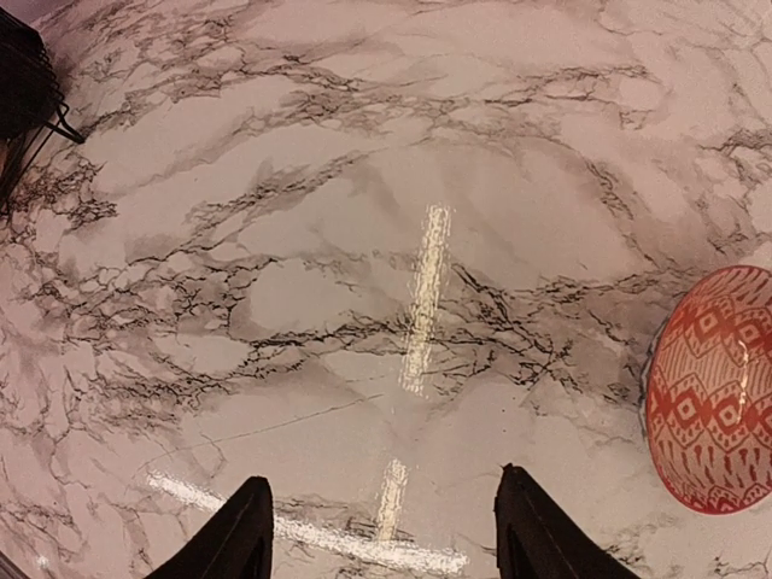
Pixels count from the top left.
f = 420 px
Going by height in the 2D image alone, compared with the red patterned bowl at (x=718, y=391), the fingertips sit lower.
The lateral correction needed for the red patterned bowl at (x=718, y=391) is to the right.
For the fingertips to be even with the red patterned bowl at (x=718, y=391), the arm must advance 15 mm.
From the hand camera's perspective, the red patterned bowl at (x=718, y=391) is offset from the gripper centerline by 11 mm up.
